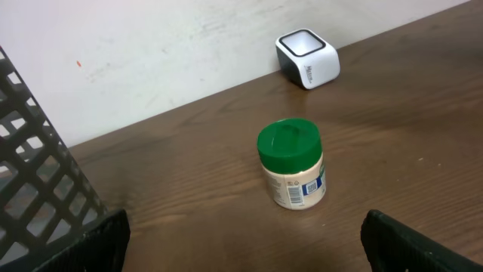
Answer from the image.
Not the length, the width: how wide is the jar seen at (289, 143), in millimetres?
Approx. 62 mm.
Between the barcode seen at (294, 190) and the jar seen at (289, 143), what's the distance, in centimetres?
Approx. 5.0 cm.
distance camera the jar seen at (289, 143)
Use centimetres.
Approx. 24.7 cm.
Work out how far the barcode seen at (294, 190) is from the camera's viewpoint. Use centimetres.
Approx. 25.6 cm.
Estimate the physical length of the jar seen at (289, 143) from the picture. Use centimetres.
Approx. 10.1 cm.
